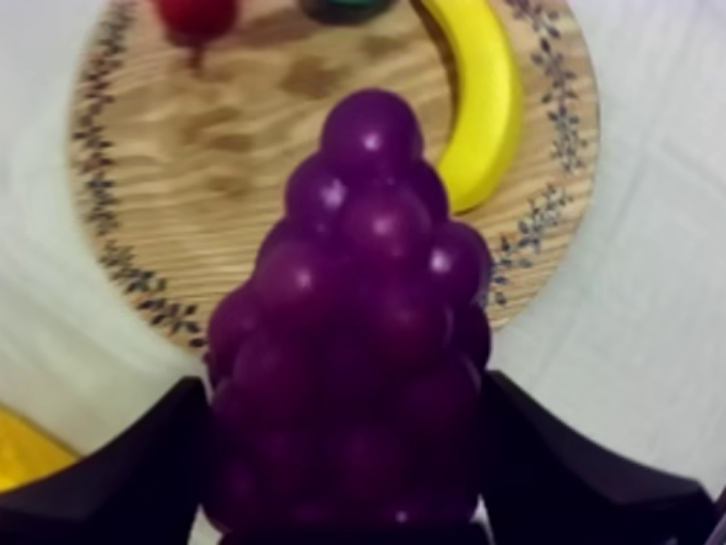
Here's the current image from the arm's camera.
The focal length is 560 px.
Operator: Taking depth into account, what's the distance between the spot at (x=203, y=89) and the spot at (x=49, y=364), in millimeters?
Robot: 212 mm
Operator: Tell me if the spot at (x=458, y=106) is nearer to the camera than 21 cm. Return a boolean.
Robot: false
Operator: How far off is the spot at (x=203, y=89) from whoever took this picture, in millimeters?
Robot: 326 mm
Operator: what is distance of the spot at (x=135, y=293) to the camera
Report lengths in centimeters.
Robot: 31.9 cm
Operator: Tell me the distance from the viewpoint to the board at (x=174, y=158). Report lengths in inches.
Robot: 12.9 in
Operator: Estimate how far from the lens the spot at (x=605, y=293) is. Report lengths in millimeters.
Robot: 305 mm
